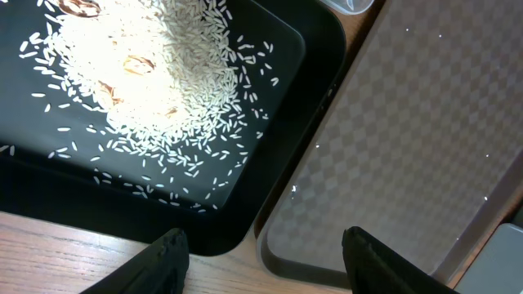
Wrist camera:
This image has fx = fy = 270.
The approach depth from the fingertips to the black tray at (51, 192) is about 70 mm.
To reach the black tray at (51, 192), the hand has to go left.
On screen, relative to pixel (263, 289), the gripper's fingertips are higher.
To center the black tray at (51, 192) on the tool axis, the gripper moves 137 mm left and 29 mm down.
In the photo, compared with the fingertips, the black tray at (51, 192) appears higher.
